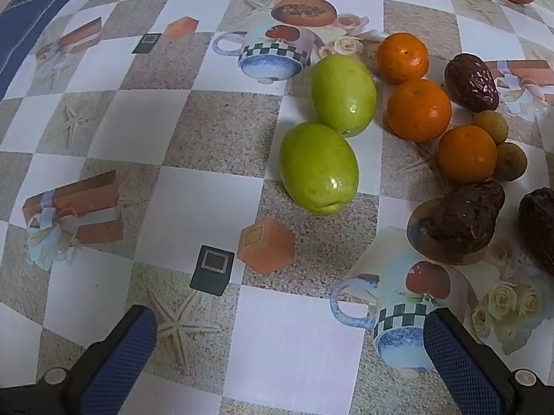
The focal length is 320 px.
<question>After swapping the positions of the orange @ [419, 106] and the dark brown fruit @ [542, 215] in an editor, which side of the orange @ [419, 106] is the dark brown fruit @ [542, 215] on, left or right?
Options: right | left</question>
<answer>left</answer>
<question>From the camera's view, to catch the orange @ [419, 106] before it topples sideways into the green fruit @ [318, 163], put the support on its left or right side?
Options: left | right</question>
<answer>left</answer>
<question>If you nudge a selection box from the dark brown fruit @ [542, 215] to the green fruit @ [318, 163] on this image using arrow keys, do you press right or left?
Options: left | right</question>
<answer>left</answer>
